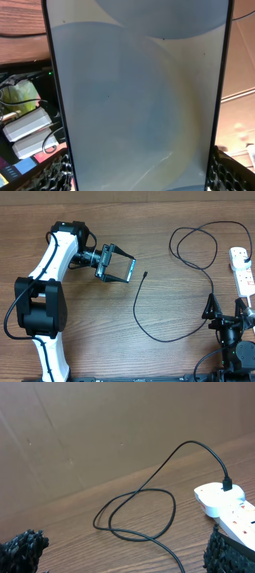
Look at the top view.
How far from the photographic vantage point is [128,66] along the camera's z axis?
0.244 ft

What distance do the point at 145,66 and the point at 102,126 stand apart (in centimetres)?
3.6

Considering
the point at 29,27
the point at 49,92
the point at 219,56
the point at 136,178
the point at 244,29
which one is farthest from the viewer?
the point at 244,29

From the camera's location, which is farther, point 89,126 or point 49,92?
point 49,92

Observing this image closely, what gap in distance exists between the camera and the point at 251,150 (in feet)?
2.66

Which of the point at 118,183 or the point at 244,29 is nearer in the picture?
the point at 118,183

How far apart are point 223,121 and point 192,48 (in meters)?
0.91

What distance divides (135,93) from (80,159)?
1.81 inches

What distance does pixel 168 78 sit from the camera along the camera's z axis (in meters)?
0.07

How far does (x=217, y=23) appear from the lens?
66mm

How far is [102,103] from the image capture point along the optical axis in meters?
0.08

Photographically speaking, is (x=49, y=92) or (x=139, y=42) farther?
(x=49, y=92)

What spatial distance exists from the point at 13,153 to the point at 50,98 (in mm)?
241

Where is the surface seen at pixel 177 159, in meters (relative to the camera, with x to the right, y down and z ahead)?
(0.026, 0.033, 0.087)

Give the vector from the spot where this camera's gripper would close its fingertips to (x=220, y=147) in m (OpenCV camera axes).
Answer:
(0.485, 0.245, 0.777)

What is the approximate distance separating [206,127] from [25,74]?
1.447 ft

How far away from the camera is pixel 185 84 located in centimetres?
7.5

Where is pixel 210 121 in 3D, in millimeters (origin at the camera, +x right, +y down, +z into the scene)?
(40, 13, 79)

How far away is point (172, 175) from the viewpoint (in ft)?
0.29

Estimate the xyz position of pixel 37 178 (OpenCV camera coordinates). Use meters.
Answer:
(-0.033, 0.031, 0.066)

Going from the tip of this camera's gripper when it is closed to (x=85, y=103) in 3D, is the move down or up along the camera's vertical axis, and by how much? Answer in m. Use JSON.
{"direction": "up", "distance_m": 0.030}

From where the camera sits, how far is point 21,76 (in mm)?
418

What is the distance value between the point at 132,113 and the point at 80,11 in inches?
1.89

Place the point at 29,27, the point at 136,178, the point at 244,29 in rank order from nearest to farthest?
the point at 136,178 < the point at 29,27 < the point at 244,29

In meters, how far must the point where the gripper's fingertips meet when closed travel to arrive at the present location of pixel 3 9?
0.25

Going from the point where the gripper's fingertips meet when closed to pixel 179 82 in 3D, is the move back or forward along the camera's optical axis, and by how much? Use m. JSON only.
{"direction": "back", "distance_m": 0.020}

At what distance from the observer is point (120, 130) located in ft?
0.28
